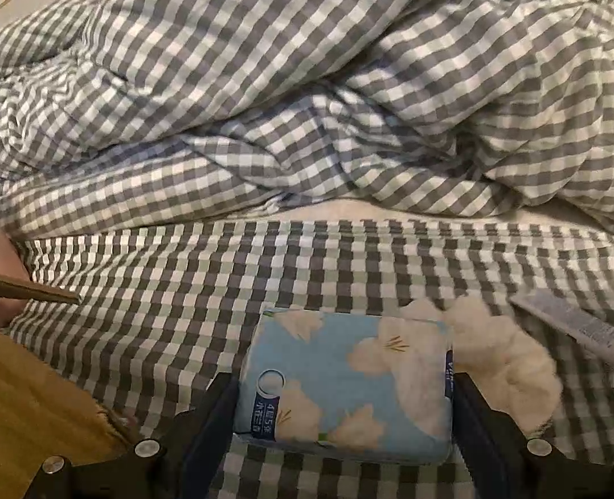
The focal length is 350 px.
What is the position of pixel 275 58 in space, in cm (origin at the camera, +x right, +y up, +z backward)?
(-2.4, 13.4, -22.1)

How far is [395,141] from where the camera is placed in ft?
0.876

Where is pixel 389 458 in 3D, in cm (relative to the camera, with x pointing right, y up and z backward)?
(2.5, -6.4, -9.2)

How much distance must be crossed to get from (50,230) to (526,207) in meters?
0.451

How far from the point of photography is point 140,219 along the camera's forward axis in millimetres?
291

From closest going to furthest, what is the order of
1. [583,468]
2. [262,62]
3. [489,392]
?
[583,468], [489,392], [262,62]

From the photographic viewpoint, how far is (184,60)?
0.712 feet

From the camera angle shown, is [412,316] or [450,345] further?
[412,316]

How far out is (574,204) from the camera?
0.229 meters

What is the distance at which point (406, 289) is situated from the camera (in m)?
0.215

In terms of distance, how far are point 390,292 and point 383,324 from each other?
97mm

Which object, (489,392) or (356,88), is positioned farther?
(356,88)

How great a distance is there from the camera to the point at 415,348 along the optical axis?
0.362 ft

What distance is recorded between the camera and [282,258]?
0.810ft

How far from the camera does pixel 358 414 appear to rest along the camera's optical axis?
9.9 centimetres

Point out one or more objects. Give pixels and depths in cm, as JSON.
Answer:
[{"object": "tube", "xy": [583, 331], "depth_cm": 14.1}, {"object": "crumpled white cloth", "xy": [509, 348], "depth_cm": 14.8}]

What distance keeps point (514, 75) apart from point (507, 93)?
1.5 centimetres

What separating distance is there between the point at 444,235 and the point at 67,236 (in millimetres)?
348
